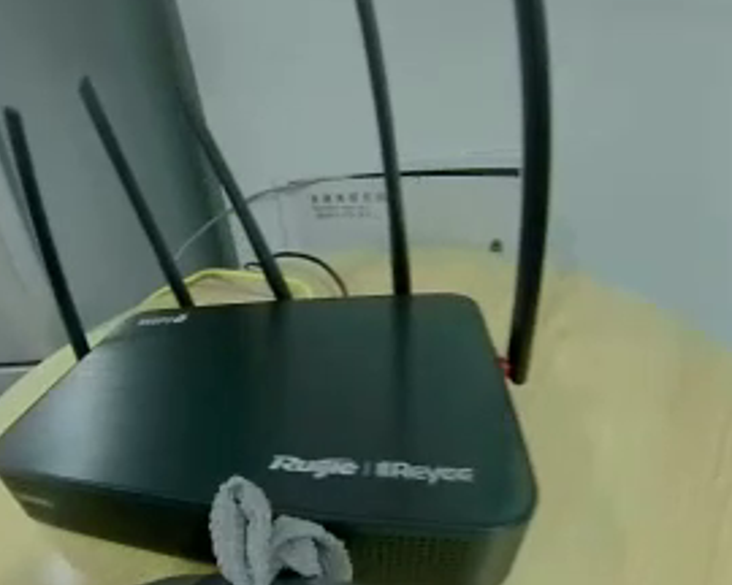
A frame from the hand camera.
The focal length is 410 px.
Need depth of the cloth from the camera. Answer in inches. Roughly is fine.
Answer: The photo places the cloth at a depth of 4 inches.
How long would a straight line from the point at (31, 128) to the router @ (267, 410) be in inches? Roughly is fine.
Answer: The point at (31, 128) and the router @ (267, 410) are 17 inches apart.
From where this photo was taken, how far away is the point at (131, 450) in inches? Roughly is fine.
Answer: The camera's distance to the point at (131, 450) comes out to 5 inches.
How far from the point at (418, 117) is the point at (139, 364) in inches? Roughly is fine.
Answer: The distance of the point at (139, 364) from the point at (418, 117) is about 16 inches.
